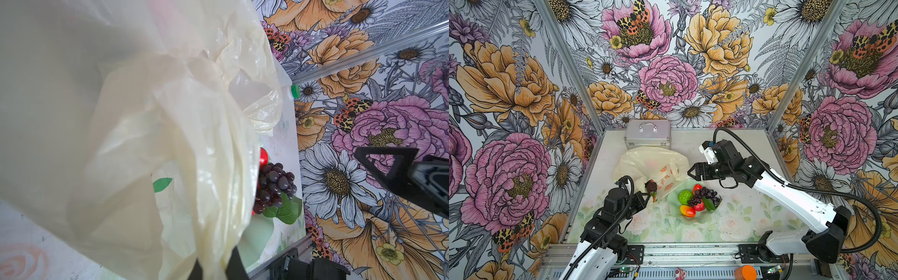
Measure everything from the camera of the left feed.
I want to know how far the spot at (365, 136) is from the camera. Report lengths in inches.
26.1 inches.
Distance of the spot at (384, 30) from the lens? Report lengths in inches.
24.3 inches.
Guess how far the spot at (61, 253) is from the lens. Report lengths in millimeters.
152 millimeters.
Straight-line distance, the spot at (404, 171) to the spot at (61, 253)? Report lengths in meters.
0.424 meters.
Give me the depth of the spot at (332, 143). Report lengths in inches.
29.1 inches.
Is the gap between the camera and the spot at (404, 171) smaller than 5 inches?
No.
